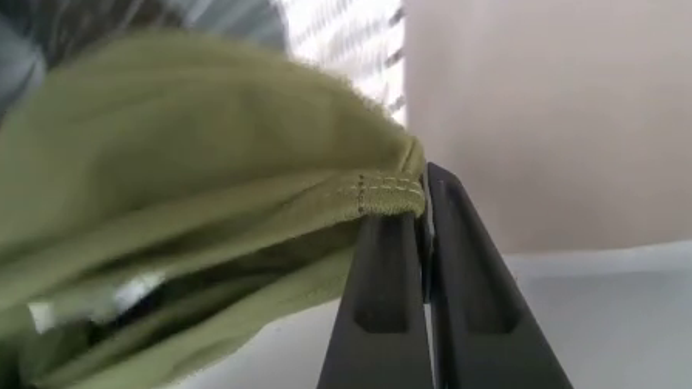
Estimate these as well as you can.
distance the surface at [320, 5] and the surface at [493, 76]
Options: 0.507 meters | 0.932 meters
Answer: 0.507 meters
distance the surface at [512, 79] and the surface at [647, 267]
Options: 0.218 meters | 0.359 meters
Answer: 0.359 meters
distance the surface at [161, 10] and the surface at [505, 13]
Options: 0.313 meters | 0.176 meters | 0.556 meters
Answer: 0.556 meters
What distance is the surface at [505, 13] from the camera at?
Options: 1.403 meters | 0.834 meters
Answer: 0.834 meters
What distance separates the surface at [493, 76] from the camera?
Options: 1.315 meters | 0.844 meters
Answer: 0.844 meters
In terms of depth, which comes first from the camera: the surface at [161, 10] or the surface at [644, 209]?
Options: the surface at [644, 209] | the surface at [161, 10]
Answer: the surface at [161, 10]
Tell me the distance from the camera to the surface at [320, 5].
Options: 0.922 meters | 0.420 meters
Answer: 0.420 meters
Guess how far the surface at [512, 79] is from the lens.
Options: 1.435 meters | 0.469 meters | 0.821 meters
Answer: 0.821 meters
